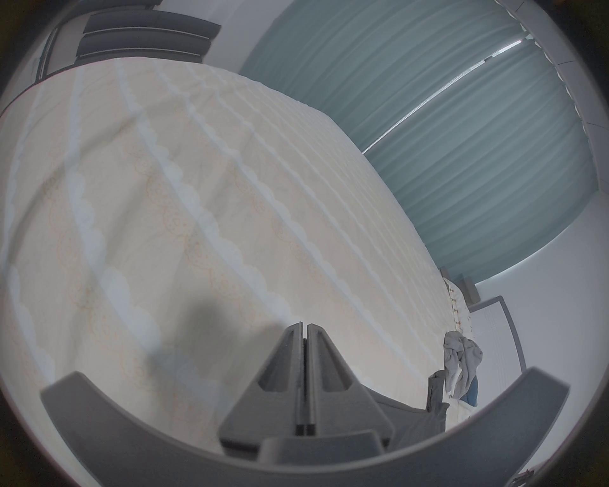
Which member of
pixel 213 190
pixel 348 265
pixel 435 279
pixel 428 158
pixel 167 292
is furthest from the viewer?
pixel 428 158

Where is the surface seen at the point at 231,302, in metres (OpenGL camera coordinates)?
(-0.049, -0.040, -0.104)

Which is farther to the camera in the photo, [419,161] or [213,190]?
[419,161]

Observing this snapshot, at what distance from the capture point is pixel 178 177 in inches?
4.41

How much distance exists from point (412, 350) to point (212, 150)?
44.0 cm

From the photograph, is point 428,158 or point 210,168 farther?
point 428,158

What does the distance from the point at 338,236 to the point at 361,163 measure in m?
0.598

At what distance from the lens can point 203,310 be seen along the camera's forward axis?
90 mm

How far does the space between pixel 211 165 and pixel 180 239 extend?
0.086 meters

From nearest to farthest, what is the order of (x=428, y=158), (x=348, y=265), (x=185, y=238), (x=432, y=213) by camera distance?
(x=185, y=238) < (x=348, y=265) < (x=428, y=158) < (x=432, y=213)

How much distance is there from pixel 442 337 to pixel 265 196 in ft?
2.280

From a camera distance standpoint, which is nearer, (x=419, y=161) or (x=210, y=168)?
(x=210, y=168)

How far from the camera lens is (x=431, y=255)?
1341 mm

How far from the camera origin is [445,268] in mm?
1333

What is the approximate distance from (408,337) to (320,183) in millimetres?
324

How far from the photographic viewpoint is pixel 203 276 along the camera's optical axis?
9.9 centimetres

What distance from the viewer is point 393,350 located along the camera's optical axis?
20.1cm

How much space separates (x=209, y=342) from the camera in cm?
8.3

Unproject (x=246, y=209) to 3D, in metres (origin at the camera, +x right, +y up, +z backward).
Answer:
(-0.053, 0.032, -0.147)

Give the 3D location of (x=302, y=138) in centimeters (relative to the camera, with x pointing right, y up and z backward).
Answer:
(-0.1, 23.8, -33.4)

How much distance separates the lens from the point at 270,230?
6.13 inches

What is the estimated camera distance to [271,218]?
163mm

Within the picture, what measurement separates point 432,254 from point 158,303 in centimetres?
183.4
